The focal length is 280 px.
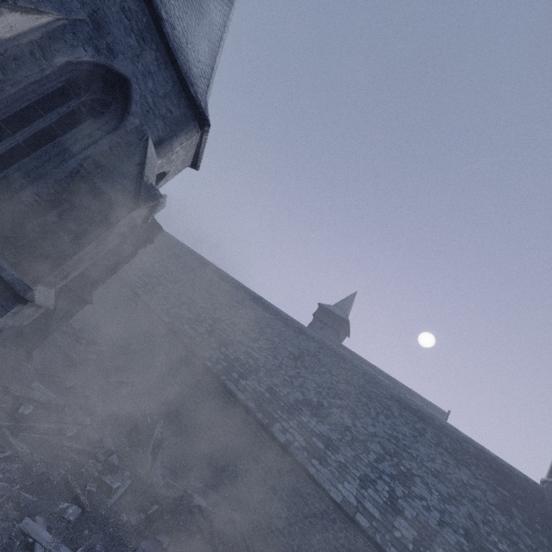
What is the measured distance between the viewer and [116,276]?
19.4 m

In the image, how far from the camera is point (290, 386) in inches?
548

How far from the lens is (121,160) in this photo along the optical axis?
606 centimetres

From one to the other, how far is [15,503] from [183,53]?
8660mm

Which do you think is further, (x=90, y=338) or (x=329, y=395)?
(x=329, y=395)

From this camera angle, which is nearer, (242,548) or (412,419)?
(242,548)

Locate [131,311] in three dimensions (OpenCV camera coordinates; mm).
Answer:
(-8923, 2211, 17047)

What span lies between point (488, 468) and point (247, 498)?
11411 mm

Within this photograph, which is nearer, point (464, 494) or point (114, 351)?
point (464, 494)

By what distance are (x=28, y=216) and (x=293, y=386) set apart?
487 inches

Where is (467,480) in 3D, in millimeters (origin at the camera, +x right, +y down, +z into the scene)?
(8257, 8813, 11875)

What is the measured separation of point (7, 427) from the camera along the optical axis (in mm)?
5281

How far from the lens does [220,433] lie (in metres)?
11.7

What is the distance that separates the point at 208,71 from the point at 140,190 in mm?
3914

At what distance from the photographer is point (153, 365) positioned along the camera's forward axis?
47.4 ft

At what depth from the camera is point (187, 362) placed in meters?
14.0

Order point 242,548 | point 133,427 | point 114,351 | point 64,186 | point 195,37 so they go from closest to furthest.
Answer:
1. point 64,186
2. point 195,37
3. point 242,548
4. point 133,427
5. point 114,351

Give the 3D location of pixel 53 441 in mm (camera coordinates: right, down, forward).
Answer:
(-4714, 3492, 5836)

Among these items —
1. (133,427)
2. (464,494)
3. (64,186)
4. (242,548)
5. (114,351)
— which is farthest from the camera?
(114,351)

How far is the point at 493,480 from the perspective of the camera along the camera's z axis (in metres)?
12.3

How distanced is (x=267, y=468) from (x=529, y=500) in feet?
37.9

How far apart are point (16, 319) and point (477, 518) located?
51.8 ft

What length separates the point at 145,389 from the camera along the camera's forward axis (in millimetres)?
12945
